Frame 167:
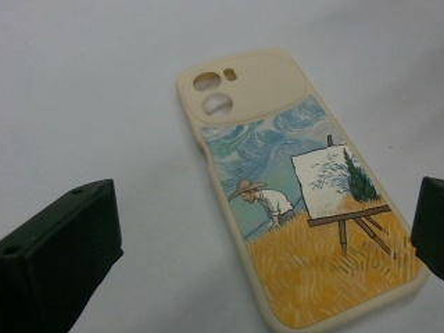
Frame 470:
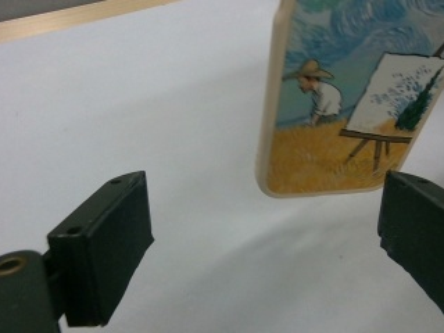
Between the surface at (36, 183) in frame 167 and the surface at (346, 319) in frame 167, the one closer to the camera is the surface at (346, 319) in frame 167.
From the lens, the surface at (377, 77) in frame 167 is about 20.6 cm away.
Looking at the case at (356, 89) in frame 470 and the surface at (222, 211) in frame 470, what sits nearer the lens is the case at (356, 89) in frame 470.
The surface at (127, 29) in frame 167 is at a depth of 24.4 cm.
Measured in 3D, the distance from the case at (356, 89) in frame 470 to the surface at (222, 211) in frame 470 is 11.2 cm.
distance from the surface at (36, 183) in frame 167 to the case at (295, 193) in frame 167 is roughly 14.0 cm
